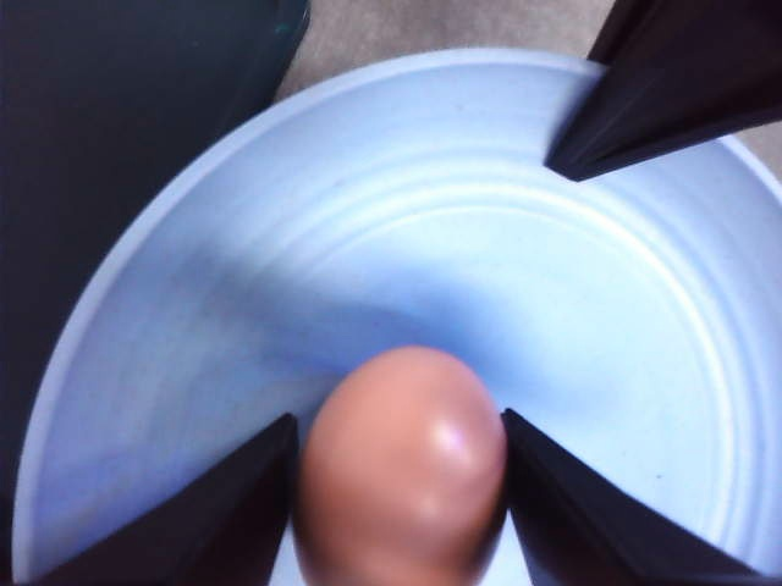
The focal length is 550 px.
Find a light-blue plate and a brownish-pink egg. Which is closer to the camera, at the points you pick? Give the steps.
Light-blue plate: at (384, 213), depth ≈ 13.9 cm
Brownish-pink egg: at (403, 470), depth ≈ 10.0 cm
Compare the depths: 10.0 < 13.9
Closer to the camera: brownish-pink egg
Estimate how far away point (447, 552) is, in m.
0.099
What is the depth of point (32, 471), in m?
0.096
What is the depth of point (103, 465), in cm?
10.8
